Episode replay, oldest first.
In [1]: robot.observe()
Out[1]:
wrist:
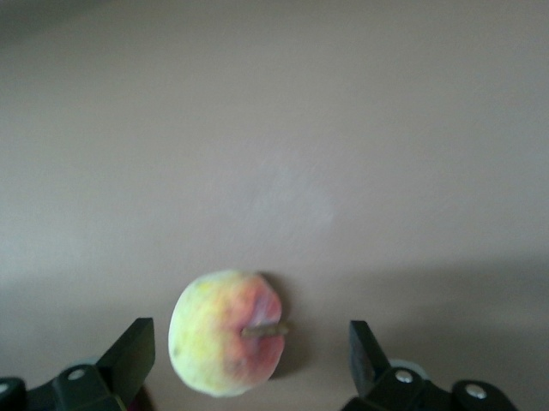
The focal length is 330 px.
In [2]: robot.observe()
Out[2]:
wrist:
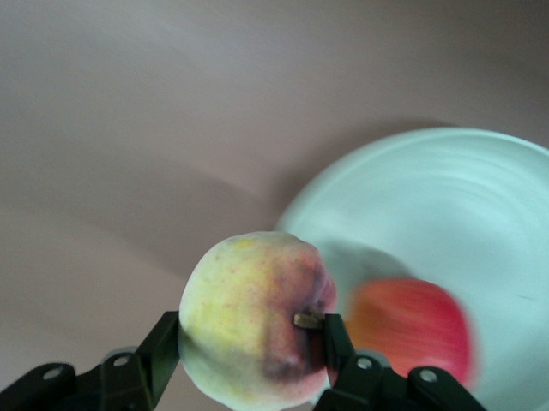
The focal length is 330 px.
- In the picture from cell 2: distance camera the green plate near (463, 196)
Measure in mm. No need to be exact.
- 222 millimetres.
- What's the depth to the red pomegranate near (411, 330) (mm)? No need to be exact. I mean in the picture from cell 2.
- 207 millimetres.
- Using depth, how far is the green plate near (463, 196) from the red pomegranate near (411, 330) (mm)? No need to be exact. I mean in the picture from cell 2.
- 95 millimetres.
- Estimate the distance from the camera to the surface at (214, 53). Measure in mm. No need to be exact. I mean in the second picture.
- 215 millimetres.
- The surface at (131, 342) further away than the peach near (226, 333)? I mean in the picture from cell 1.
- No.
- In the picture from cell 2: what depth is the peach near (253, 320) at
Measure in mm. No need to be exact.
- 125 millimetres.
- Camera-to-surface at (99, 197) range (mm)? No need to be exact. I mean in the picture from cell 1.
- 314 millimetres.
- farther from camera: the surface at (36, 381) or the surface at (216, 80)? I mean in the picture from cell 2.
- The surface at (216, 80).
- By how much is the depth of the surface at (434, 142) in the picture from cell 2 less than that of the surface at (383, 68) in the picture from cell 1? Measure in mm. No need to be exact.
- 39 millimetres.
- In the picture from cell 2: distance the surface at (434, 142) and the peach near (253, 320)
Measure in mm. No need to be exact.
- 162 millimetres.
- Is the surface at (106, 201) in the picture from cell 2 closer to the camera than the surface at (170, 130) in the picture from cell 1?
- Yes.
